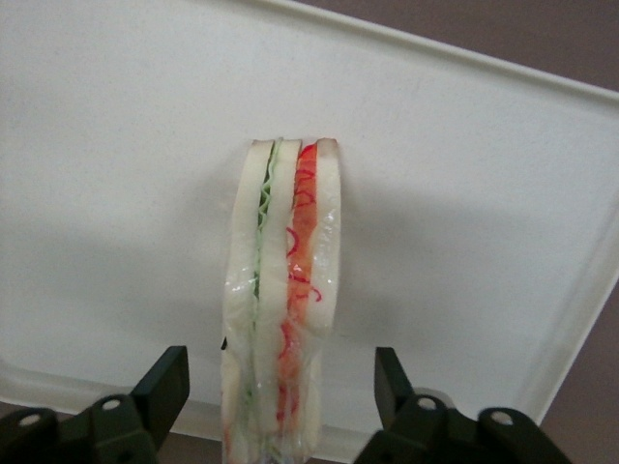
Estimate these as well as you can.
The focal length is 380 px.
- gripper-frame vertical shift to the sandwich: 1.1 inches up
